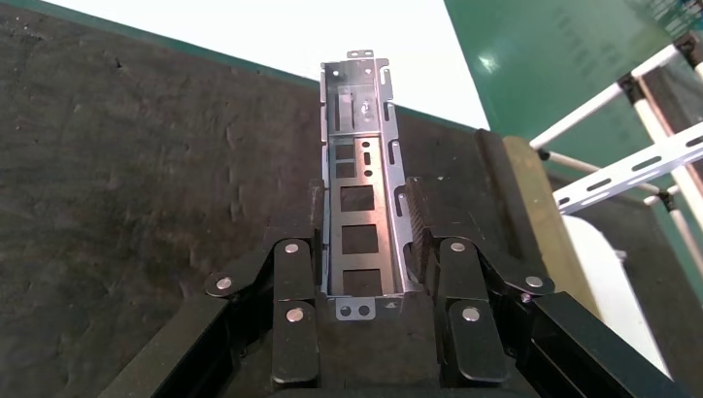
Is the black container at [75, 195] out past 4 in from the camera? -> yes
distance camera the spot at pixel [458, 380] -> 3.2 in
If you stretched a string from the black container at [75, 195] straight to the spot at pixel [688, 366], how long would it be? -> 55.5 in
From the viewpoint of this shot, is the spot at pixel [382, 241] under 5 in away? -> no
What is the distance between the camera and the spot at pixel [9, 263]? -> 5.9 in
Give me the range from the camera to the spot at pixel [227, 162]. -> 8.7 in
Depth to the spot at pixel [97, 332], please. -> 6.1 in
